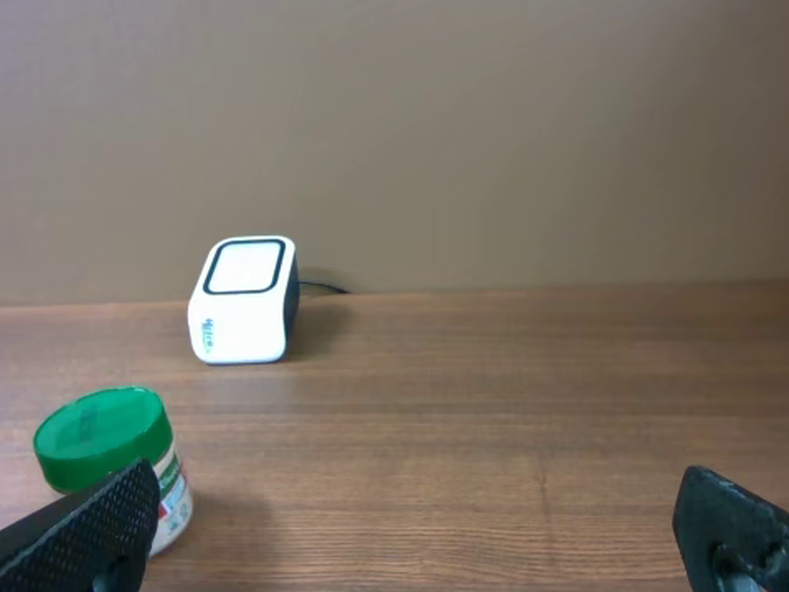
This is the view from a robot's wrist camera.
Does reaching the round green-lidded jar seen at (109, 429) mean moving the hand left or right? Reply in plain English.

Aligning the TCP with the round green-lidded jar seen at (109, 429) requires a shift to the left.

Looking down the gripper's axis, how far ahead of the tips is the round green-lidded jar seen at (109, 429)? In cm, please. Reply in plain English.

The approach depth from the fingertips to the round green-lidded jar seen at (109, 429) is about 16.0cm.

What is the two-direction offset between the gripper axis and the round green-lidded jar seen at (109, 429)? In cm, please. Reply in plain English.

The sideways and vertical offset from the gripper's axis to the round green-lidded jar seen at (109, 429) is 16.8cm to the left and 11.6cm down.

